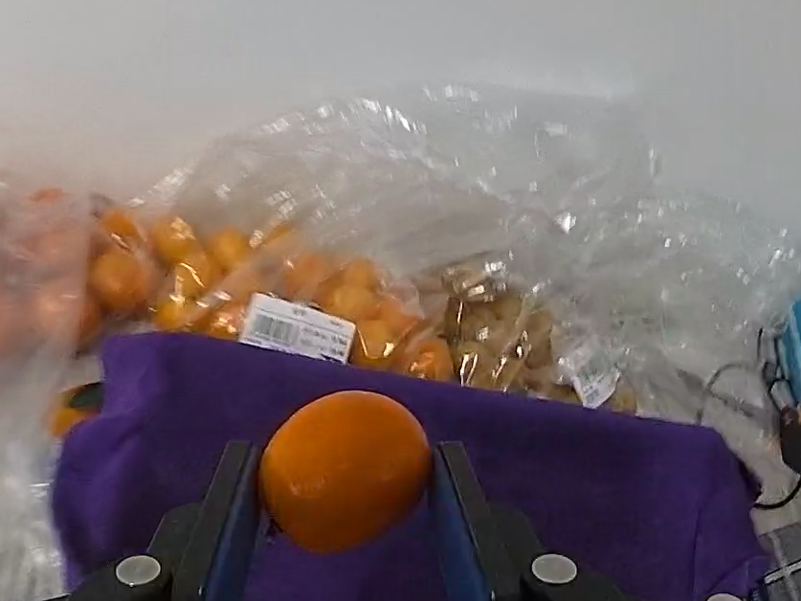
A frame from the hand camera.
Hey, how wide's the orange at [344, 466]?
3.3 cm

